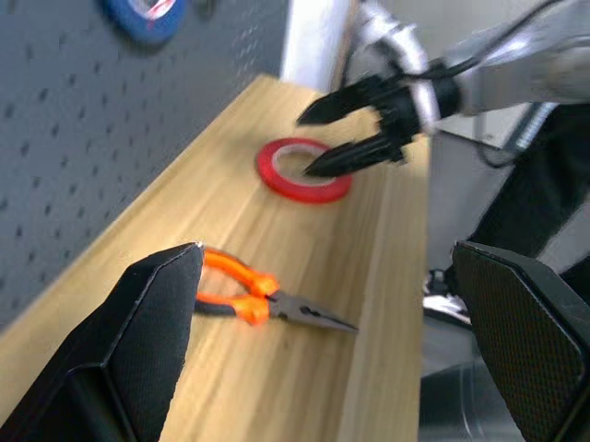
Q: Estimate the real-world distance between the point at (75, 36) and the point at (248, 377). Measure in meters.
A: About 0.251 m.
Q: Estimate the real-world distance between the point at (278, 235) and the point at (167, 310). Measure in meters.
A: About 0.270 m.
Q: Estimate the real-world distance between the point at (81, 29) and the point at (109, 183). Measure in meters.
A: About 0.136 m.
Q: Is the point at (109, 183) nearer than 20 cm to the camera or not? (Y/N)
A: N
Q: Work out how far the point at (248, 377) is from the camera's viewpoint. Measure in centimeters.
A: The depth is 25.1 cm.
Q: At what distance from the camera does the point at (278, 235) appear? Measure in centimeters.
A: I'd estimate 34.7 cm.
